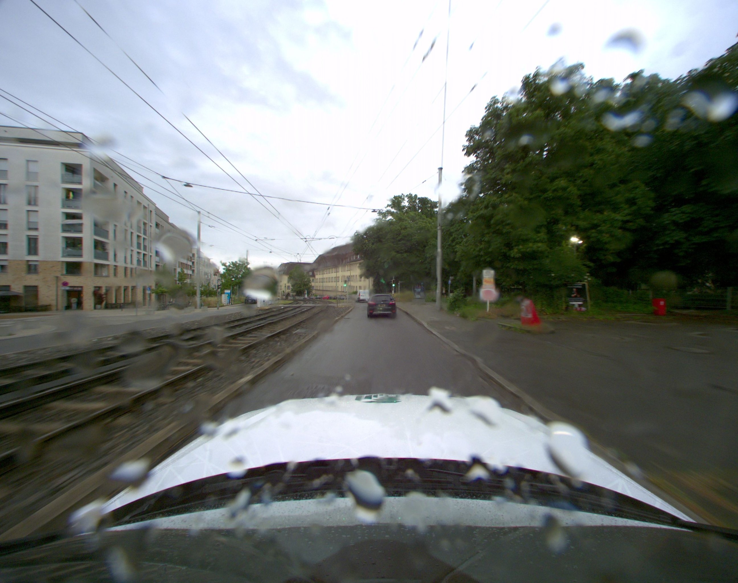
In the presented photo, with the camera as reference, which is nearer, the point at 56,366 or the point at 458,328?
the point at 56,366

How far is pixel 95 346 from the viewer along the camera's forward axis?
29.8ft

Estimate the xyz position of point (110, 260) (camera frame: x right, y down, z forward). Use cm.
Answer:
(-3651, -402, 3820)

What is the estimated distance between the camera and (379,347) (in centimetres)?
741

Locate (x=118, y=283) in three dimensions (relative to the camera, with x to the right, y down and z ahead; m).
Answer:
(-37.47, -0.95, 40.37)

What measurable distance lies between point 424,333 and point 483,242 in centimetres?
742

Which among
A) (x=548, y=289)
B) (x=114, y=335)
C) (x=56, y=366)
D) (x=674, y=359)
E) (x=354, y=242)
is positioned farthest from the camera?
(x=354, y=242)

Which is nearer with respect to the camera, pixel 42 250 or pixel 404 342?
pixel 404 342

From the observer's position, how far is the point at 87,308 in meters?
33.3

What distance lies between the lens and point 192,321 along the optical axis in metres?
15.9

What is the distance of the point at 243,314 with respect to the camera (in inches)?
817

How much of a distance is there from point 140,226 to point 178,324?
158 feet

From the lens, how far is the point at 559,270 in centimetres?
1307

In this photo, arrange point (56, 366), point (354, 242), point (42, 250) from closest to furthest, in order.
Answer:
point (56, 366)
point (42, 250)
point (354, 242)

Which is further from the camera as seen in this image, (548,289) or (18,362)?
(548,289)

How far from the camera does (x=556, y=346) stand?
6.99m

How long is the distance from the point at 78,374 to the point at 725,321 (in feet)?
67.2

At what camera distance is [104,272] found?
123 feet

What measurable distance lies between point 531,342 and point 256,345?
7.78 metres

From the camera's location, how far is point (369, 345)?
25.6ft

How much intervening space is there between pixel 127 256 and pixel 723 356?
2370 inches

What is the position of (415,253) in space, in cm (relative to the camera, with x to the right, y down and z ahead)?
(772, -665, 5147)

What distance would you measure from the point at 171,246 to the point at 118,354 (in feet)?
247
